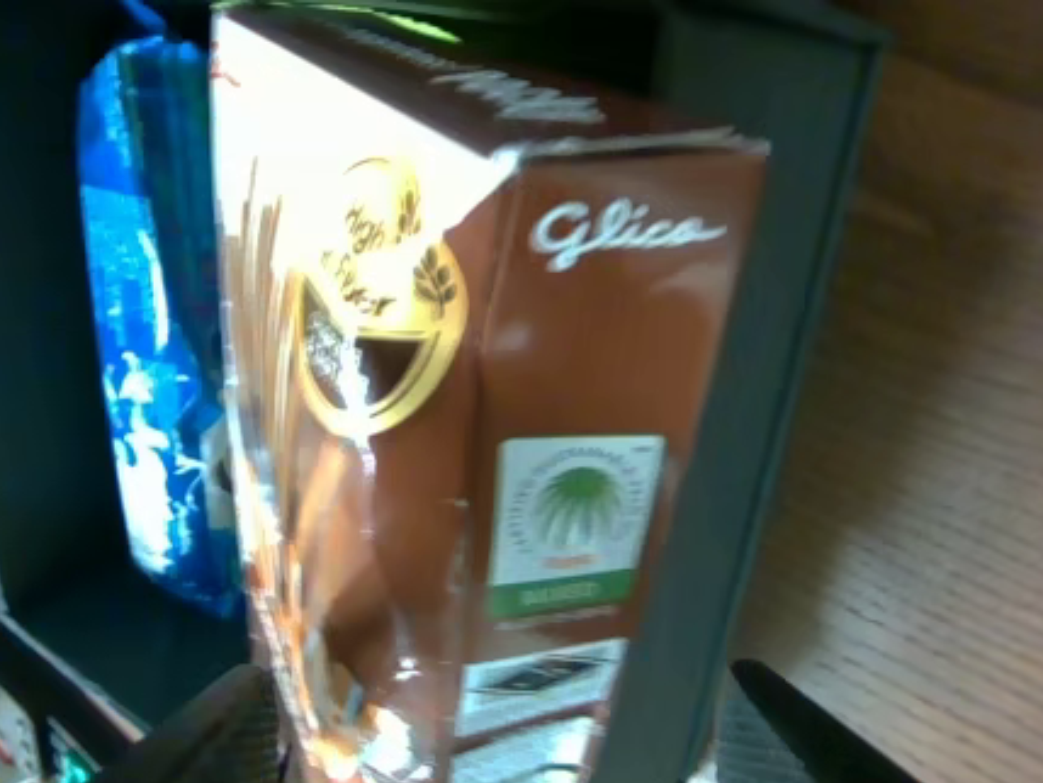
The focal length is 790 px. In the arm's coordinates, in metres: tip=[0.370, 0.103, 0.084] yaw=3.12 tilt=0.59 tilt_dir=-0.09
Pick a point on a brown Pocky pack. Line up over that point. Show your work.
Brown Pocky pack: pixel (485, 220)
Going straight down, the gripper lands at: (484, 723)
Offset right in the image ≈ 0.009 m
Offset up in the image ≈ 0.061 m
Image right, in the arm's axes = (cos(yaw), sin(yaw)) = (cos(3.12), sin(3.12)) = (-1.000, 0.022)
Image up, in the arm's axes = (-sin(yaw), cos(yaw)) = (-0.022, -1.000)
Move = offset right × image right + offset up × image up = 0.009 × (-1.000, 0.022) + 0.061 × (-0.022, -1.000) = (-0.010, -0.061) m
Goal = tip + move = (0.370, 0.103) + (-0.010, -0.061) = (0.360, 0.042) m
Distance to move = √((-0.010)² + (-0.061)²) = 0.062 m
Lined up before moving (within 0.02 m)? 0.062 ≥ 0.02, so no
